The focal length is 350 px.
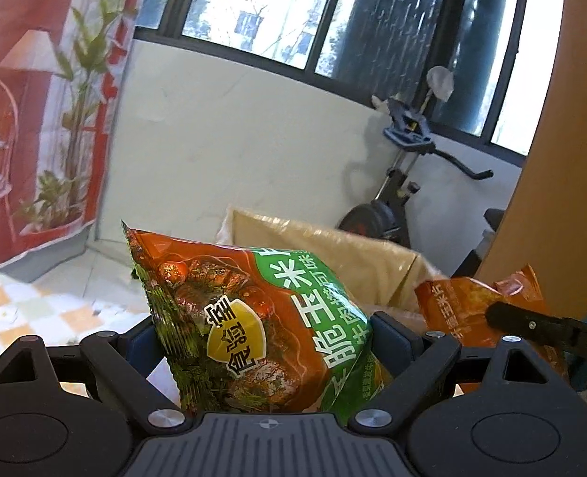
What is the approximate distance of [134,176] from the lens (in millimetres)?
1521

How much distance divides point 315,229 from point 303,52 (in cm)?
153.6

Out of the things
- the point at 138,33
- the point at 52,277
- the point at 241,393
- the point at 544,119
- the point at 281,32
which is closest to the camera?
the point at 241,393

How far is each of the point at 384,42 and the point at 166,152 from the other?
1.383 metres

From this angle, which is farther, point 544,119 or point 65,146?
point 65,146

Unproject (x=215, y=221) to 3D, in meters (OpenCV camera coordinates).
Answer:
(-0.395, -0.086, 1.744)

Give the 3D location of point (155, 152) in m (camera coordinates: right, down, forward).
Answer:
(-0.642, -0.399, 1.509)

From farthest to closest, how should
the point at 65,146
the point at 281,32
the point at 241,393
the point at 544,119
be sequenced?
the point at 281,32 → the point at 65,146 → the point at 544,119 → the point at 241,393

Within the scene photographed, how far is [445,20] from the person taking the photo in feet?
5.746

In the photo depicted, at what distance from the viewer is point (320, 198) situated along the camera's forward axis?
1.870 metres

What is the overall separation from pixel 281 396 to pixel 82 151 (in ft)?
4.336

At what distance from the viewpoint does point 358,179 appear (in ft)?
6.180

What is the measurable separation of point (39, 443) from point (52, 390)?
0.018 meters

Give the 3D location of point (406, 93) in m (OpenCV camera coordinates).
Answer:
(0.701, -0.884, 1.940)

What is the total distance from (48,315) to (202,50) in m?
1.484

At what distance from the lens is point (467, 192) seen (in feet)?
4.716

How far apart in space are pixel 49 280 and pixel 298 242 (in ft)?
3.903

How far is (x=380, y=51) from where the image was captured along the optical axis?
1789 mm

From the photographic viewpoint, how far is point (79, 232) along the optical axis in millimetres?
1231

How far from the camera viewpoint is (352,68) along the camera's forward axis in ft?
5.854

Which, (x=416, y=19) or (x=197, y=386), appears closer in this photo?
(x=197, y=386)

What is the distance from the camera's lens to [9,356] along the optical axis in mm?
70
